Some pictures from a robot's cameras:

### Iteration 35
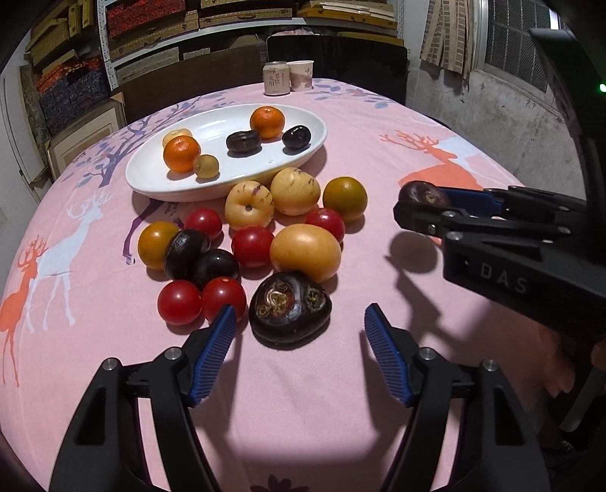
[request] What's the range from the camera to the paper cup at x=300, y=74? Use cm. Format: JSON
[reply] {"answer_cm": 45.9}
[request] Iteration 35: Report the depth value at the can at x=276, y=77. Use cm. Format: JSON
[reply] {"answer_cm": 44.0}
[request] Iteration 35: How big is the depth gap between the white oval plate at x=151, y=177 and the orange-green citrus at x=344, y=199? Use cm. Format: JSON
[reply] {"answer_cm": 6.1}

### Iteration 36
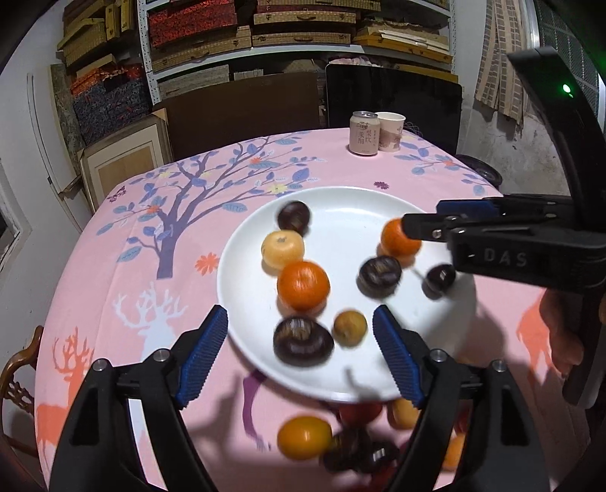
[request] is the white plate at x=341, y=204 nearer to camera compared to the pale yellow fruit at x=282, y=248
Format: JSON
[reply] {"answer": false}
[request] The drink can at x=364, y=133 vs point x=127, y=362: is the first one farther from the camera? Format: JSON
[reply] {"answer": true}
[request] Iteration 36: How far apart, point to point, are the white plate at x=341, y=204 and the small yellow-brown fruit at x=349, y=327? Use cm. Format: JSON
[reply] {"answer_cm": 17.8}
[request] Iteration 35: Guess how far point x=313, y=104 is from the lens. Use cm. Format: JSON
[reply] {"answer_cm": 41.3}
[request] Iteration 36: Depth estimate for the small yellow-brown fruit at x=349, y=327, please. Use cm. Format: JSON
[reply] {"answer_cm": 16.6}
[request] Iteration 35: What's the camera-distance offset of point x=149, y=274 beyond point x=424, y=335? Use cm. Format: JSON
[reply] {"answer_cm": 3.4}
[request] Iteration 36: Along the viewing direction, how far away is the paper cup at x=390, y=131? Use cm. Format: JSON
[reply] {"answer_cm": 42.9}
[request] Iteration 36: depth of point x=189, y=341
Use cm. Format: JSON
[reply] {"answer_cm": 8.2}
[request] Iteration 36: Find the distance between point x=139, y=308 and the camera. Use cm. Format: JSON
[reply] {"answer_cm": 21.6}
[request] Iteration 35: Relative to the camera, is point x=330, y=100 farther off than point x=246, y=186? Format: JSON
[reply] {"answer": true}
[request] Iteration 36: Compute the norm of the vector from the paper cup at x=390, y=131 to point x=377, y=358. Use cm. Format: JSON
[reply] {"answer_cm": 45.2}
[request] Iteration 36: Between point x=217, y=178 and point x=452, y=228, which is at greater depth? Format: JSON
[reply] {"answer": "point x=217, y=178"}
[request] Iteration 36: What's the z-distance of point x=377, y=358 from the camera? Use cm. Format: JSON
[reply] {"answer_cm": 16.9}
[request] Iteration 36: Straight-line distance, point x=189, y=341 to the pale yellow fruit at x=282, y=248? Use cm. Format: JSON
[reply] {"answer_cm": 14.6}
